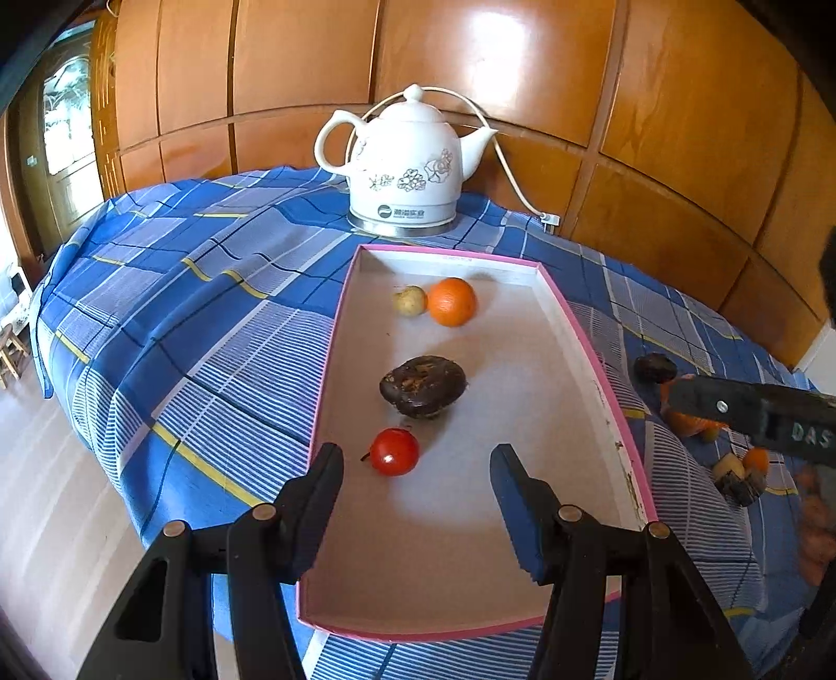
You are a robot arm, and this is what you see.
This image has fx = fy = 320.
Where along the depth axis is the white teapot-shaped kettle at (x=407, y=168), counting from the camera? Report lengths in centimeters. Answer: The depth of the white teapot-shaped kettle at (x=407, y=168) is 32 cm.
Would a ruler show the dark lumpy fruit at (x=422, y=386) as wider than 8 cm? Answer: no
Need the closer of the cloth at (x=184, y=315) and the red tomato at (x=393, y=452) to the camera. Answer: Between the cloth at (x=184, y=315) and the red tomato at (x=393, y=452), the one more in the foreground is the red tomato.
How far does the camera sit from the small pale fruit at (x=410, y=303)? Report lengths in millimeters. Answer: From where the picture was taken, the small pale fruit at (x=410, y=303) is about 252 mm away.
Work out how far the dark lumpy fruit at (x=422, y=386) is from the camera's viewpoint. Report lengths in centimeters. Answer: In camera coordinates, the dark lumpy fruit at (x=422, y=386) has a depth of 18 cm.
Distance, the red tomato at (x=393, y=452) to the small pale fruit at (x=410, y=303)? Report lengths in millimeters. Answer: The small pale fruit at (x=410, y=303) lies at a distance from the red tomato at (x=393, y=452) of about 132 mm.
